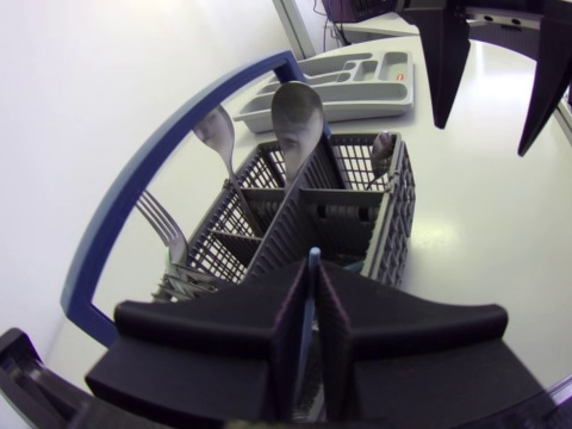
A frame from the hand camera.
camera depth of the grey organizer near column 334, row 87 ... 479 mm
the spot at column 125, row 196 distance from viewpoint ... 97 mm
relative depth the spot at column 321, row 79 wrt the spot at column 353, row 211 ... 387 mm
the spot at column 181, row 82 z-depth ... 709 mm
true distance the grey organizer near column 334, row 87 to the spot at column 523, row 248 ... 431 mm
the spot at column 523, row 248 z distance from camera ... 191 mm
